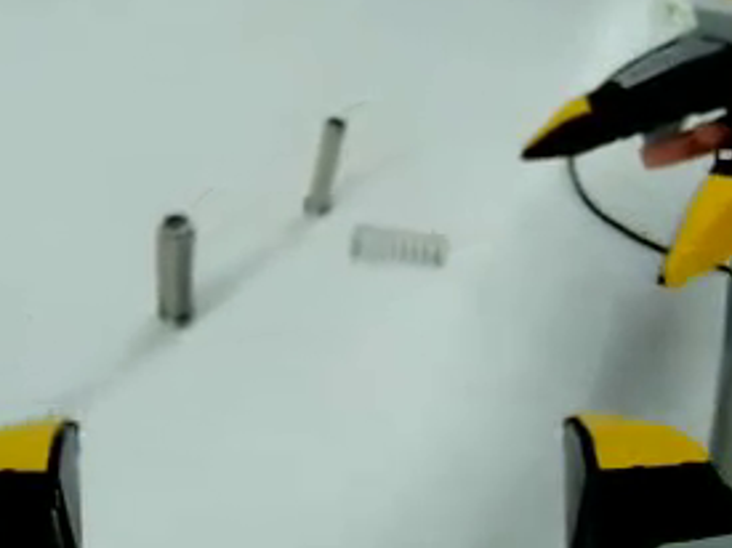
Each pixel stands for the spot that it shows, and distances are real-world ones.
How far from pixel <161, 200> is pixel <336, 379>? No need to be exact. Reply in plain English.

From pixel <336, 379> to pixel <161, 200> it is 140 millimetres.

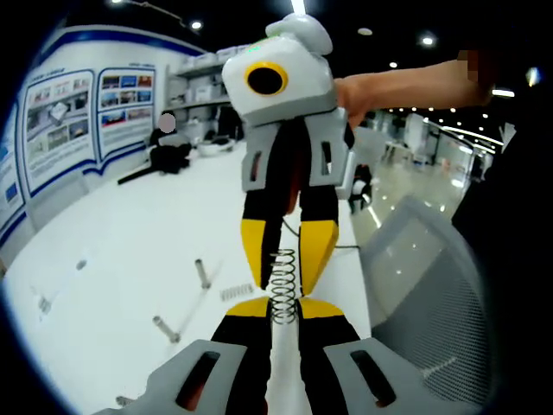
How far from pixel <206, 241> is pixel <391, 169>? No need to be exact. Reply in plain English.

From pixel <391, 169> to pixel <206, 241> it is 4758 millimetres.

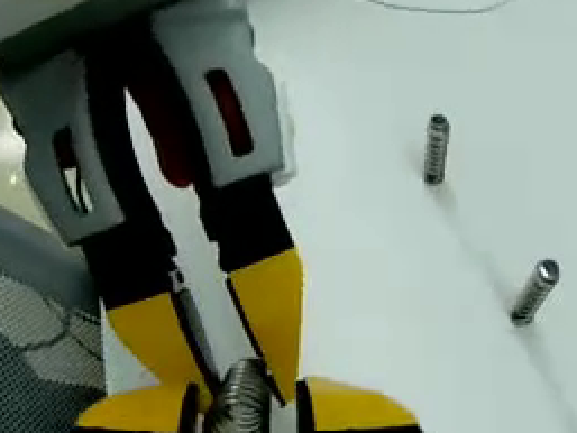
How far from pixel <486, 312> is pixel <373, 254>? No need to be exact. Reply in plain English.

From pixel <373, 254> to pixel <486, 312> it is 84 millimetres.

